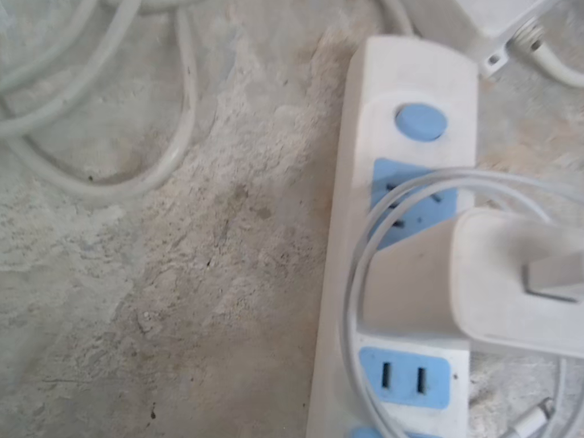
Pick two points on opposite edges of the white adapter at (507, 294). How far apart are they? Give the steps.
Physical size ≈ 2.7 cm
Edges: (499, 349), (521, 214)
Apparent size = sqrt((521 - 499)^2 + (349 - 214)^2) = 137 px
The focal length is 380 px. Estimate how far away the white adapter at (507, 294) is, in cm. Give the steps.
Distance from the camera = focal length * physical size / apparent size = 380 * 2.7 / 137 = 7.5 cm
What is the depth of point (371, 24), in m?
0.190
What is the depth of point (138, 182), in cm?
14.9
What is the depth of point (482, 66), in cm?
18.9
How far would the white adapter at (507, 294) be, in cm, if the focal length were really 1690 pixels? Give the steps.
Distance from the camera = focal length * physical size / apparent size = 1690 * 2.7 / 137 = 33.3 cm
